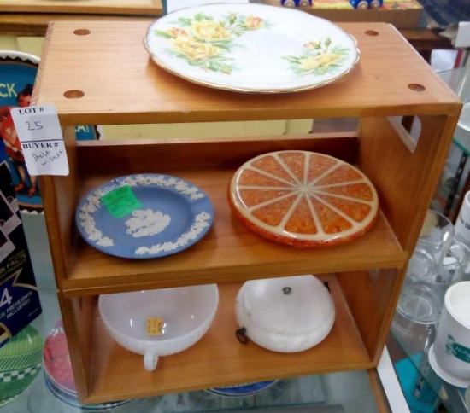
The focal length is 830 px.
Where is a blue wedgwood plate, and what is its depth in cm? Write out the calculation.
Position in the image: (150, 220)
Endpoints: (77, 225), (212, 210)
Span in pixels = sqrt((212 - 77)**2 + (225 - 210)**2) = 136 px
Real span ~ 11.9 cm
Depth = focal length * real span / span in pixels = 830 * 11.9 / 136 = 72.6 cm
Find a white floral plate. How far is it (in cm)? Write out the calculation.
Position in the image: (251, 48)
Endpoints: (145, 39), (357, 55)
Span in pixels = sqrt((357 - 145)**2 + (55 - 39)**2) = 213 px
Real span ~ 17.5 cm
Depth = focal length * real span / span in pixels = 830 * 17.5 / 213 = 68.2 cm
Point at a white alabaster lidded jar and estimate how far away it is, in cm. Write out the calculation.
Position in the image: (284, 312)
Endpoints: (235, 311), (334, 313)
Span in pixels = sqrt((334 - 235)**2 + (313 - 311)**2) = 99 px
Real span ~ 9.7 cm
Depth = focal length * real span / span in pixels = 830 * 9.7 / 99 = 81.3 cm
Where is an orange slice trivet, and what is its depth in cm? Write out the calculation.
Position in the image: (303, 198)
Endpoints: (230, 188), (377, 208)
Span in pixels = sqrt((377 - 230)**2 + (208 - 188)**2) = 148 px
Real span ~ 13.5 cm
Depth = focal length * real span / span in pixels = 830 * 13.5 / 148 = 75.7 cm
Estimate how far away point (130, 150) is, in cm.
77.8
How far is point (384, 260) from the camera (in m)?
0.71
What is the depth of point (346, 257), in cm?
70.4
